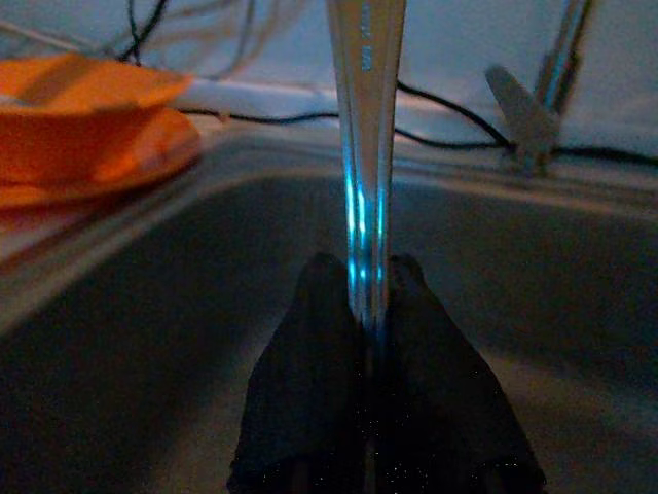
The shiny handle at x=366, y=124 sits 7.8 centimetres from the camera.
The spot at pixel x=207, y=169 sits 32.5 centimetres from the camera.
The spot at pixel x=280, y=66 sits 42.2 centimetres from the camera.
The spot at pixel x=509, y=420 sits 5.7 centimetres from the camera.
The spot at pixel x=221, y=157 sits 34.8 centimetres from the camera.
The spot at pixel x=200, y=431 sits 30.4 centimetres from the camera.
